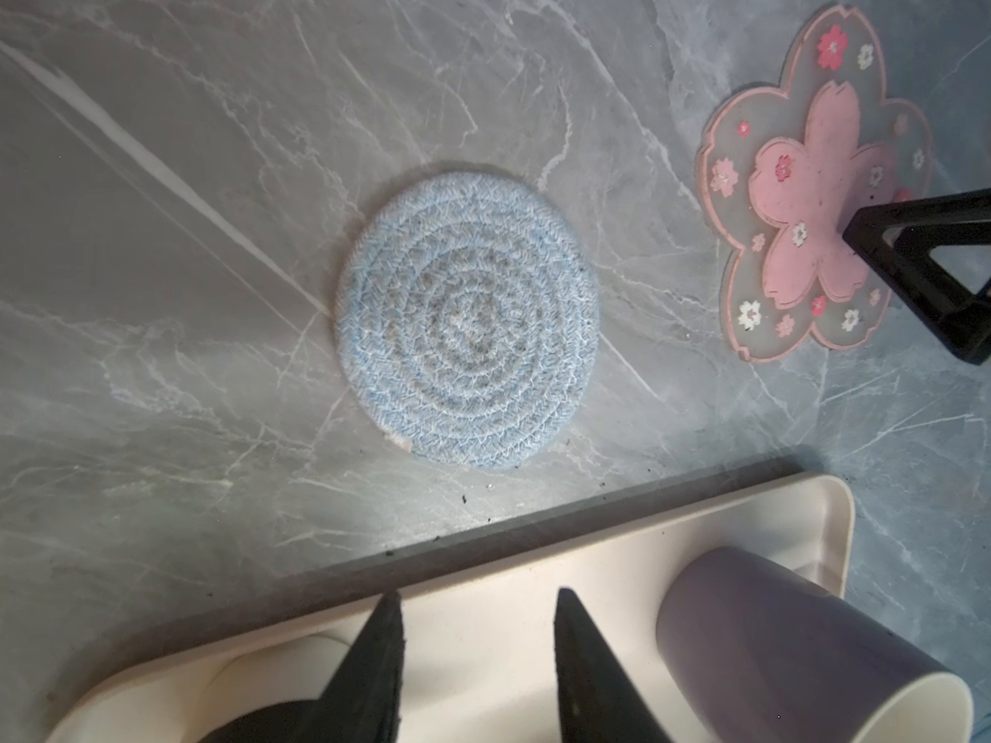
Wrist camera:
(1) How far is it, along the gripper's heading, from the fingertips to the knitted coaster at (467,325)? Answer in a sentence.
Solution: Depth-wise, along the approach, the knitted coaster at (467,325) lies in front of the fingers by 9 cm.
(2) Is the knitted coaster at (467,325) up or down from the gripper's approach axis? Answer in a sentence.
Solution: To aim directly at the knitted coaster at (467,325), the end effector must shift, in its own frame, up.
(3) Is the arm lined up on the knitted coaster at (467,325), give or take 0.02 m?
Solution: no
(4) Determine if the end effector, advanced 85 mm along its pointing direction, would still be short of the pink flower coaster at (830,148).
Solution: yes
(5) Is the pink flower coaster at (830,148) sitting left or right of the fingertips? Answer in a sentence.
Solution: Measured against the claw, the pink flower coaster at (830,148) lies right.
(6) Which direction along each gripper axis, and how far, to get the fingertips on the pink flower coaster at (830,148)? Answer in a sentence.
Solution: Using the gripper's own axes, the move from the fingertips to the pink flower coaster at (830,148) is 17 cm right, 9 cm up and 17 cm forward.
